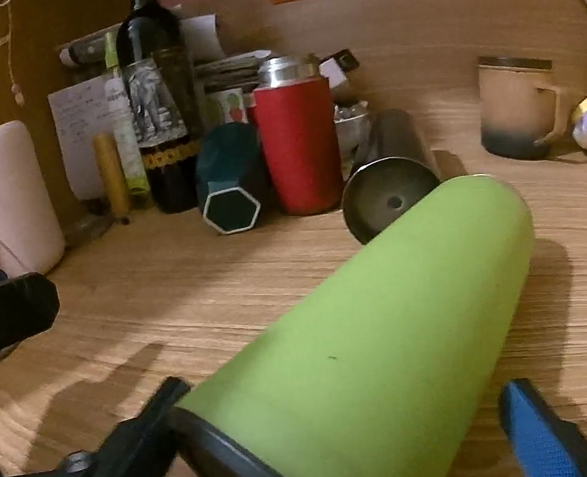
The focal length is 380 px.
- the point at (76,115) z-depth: 38.9 centimeters
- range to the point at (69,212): 43.2 centimeters
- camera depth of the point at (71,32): 38.9 centimeters
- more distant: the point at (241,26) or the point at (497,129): the point at (241,26)
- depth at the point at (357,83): 44.5 centimeters
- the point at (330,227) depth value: 27.5 centimeters
